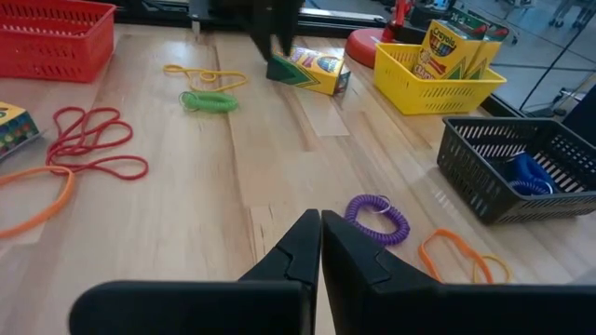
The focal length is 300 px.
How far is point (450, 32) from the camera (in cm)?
38.4
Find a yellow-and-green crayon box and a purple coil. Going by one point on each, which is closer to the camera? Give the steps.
Yellow-and-green crayon box: at (450, 46), depth ≈ 38.5 cm
Purple coil: at (367, 200), depth ≈ 26.6 cm
Depths: 26.6 < 38.5
Closer: purple coil
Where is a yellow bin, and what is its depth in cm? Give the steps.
Position in the image: (419, 96)
Edges: (375, 77), (499, 84)
Size in pixels = √((499 - 375)² + (84 - 77)²) = 124 px
Physical size ≈ 16.3 cm
Depth = focal length · physical size / size in pixels = 300 · 16.3 / 124 = 39.4 cm
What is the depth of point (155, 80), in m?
0.371
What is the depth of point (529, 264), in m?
0.251
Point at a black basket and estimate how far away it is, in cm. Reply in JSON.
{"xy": [482, 140], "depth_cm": 33.0}
